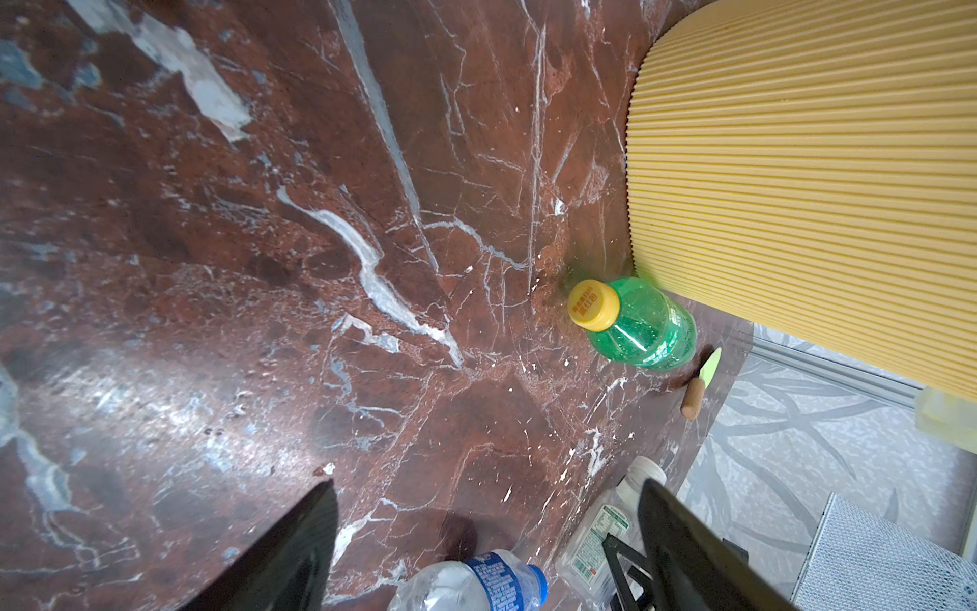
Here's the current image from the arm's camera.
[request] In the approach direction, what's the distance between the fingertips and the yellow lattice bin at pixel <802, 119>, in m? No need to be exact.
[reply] It's 0.13 m.
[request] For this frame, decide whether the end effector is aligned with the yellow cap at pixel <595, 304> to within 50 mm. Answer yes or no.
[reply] no
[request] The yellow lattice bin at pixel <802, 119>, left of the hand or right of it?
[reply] From what I can see, right.
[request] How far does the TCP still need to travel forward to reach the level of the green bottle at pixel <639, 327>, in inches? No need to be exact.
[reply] Close to 6 in.
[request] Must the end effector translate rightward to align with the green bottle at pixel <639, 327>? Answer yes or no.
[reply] yes
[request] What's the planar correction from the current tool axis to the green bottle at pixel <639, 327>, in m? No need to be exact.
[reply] Move 0.11 m to the right and 0.03 m down.
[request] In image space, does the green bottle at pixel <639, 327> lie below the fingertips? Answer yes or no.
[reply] No.
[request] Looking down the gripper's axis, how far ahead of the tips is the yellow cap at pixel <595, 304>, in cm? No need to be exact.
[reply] About 13 cm along the axis.
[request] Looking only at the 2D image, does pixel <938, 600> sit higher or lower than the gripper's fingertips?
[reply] Pixel <938, 600> is lower in the 2D image.
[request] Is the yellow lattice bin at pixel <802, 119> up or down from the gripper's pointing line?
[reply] Move up.
